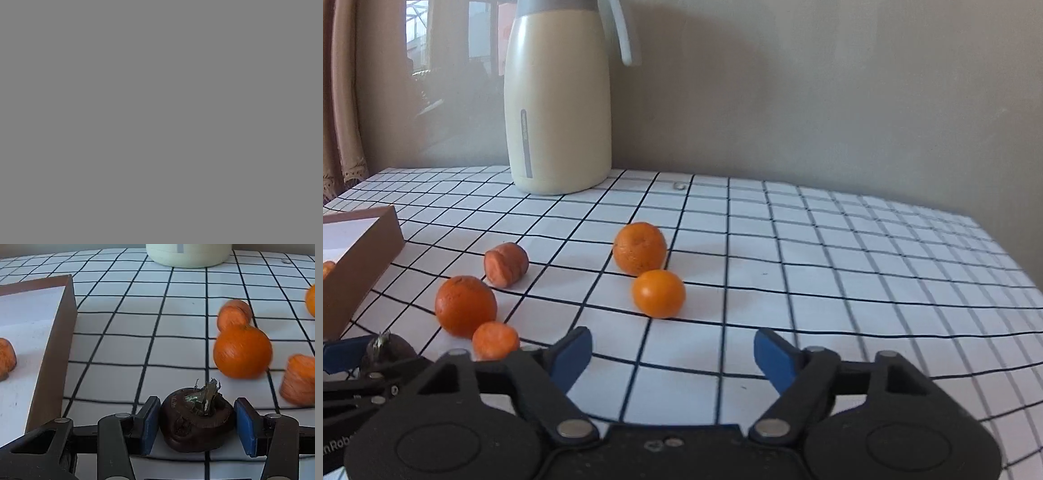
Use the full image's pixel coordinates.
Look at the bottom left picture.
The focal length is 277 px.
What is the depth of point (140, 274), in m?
0.37
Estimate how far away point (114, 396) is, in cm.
18.5
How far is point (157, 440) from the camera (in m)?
0.15
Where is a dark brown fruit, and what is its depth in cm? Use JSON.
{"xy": [195, 424], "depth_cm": 12.7}
